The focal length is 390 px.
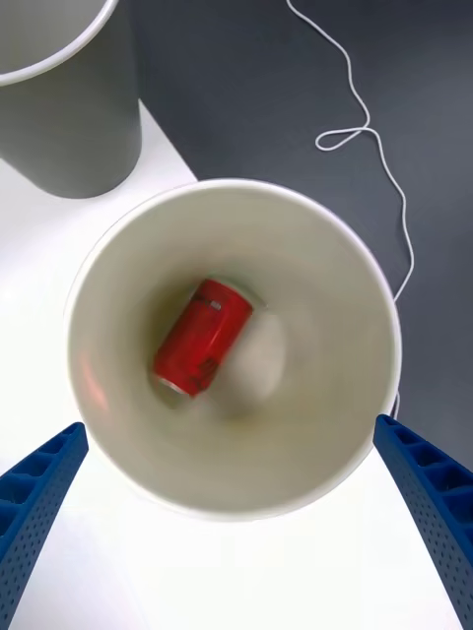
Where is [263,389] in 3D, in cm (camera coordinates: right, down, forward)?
(3.5, 8.0, 43.7)

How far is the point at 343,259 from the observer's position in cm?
26.6

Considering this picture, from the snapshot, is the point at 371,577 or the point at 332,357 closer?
the point at 332,357

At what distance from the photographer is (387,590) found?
0.465 metres

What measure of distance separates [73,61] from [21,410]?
0.363m

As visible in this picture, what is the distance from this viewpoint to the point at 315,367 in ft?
1.164

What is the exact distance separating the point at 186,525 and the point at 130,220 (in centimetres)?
36.4

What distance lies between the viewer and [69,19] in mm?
369

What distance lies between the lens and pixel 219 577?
0.438 meters

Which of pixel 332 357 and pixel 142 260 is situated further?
pixel 332 357

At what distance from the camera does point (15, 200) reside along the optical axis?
480mm

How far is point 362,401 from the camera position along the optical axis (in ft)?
0.875

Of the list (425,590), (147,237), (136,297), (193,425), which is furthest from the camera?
(425,590)

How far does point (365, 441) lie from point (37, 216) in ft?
1.489

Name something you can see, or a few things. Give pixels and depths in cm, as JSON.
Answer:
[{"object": "can", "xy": [201, 336], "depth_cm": 38.3}]

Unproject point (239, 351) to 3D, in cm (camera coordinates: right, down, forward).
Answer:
(0.8, 3.9, 44.5)

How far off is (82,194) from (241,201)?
295mm

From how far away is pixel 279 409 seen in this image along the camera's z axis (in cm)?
38.4
